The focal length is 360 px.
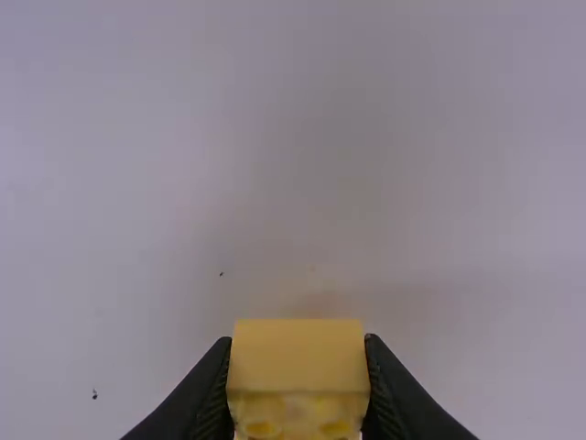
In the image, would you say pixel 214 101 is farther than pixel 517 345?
No

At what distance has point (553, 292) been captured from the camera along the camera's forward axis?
117 millimetres

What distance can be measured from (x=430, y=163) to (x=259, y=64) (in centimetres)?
5.6

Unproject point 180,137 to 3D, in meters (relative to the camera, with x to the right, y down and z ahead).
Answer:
(-0.032, -0.024, 0.101)

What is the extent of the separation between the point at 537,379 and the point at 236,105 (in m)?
0.14

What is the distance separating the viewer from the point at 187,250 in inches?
4.30

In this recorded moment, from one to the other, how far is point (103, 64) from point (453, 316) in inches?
5.10

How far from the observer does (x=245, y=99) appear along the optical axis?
100 mm

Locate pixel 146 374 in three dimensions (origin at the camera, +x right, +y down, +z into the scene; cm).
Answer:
(-4.9, 5.0, 11.9)

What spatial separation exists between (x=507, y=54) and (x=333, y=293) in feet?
0.28

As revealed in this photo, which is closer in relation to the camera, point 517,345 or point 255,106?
point 255,106

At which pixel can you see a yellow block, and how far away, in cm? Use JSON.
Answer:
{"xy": [298, 342], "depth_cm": 8.5}

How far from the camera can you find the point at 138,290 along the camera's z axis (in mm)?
112

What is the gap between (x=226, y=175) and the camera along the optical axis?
0.10m

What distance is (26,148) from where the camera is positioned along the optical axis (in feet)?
0.33

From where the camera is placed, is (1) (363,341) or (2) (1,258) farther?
(2) (1,258)

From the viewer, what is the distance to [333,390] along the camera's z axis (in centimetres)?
7.8

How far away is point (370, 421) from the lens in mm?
81
